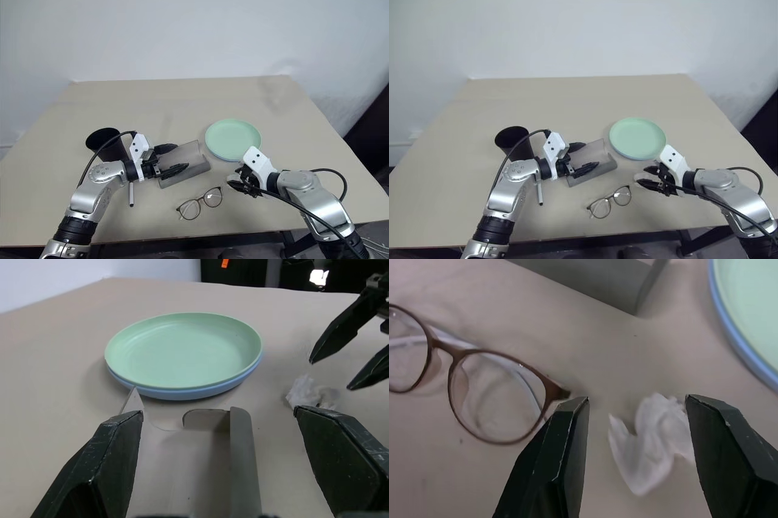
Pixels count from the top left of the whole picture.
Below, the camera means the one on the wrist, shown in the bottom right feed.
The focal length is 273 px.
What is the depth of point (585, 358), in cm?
16.5
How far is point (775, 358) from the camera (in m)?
0.159
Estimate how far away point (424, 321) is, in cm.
17.0
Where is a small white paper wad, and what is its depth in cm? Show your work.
Position in the image: (653, 442)
Edge pixels: (637, 409), (668, 474)
Apparent size = sqrt((668 - 637)**2 + (474 - 409)**2) = 72 px
Physical size ~ 3.8 cm
Distance = focal length * physical size / apparent size = 273 * 3.8 / 72 = 14.4 cm
